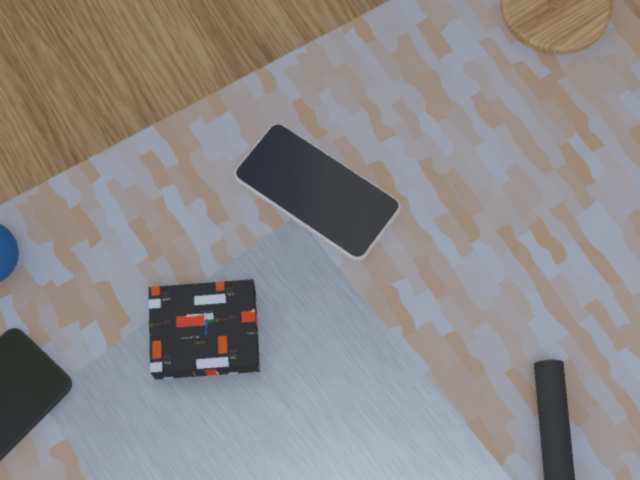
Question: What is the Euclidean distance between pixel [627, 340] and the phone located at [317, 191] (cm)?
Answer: 29.8 centimetres

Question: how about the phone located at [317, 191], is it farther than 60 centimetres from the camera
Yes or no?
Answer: Yes

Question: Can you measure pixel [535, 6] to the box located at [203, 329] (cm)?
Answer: 43.9 centimetres

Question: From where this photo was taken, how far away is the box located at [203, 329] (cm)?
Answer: 88.8 centimetres

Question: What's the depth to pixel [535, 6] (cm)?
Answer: 100.9 centimetres

